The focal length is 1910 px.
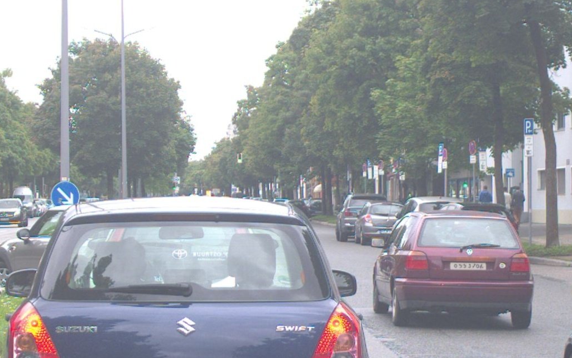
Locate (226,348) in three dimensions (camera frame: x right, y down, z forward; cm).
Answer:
(-24, 69, 789)

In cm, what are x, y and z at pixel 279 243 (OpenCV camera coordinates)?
(-3, 29, 879)

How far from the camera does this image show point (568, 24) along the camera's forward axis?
4545 cm

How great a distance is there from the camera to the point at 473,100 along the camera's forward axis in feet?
173

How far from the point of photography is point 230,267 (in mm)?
8097

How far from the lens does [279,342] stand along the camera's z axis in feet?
25.8

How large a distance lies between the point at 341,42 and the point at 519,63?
759 inches

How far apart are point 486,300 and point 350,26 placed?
2054 inches

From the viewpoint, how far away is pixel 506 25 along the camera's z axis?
46.2 meters

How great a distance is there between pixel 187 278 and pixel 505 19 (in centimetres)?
3776

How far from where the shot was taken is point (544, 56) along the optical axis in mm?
48065

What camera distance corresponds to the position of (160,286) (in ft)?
26.3

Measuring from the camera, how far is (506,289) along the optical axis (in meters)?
21.7

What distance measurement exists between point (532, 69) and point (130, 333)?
45.8 metres

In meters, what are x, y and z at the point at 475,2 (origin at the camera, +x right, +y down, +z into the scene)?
(4.55, -4.19, 46.16)

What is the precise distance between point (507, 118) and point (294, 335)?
45.8m

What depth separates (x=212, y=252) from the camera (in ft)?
26.0
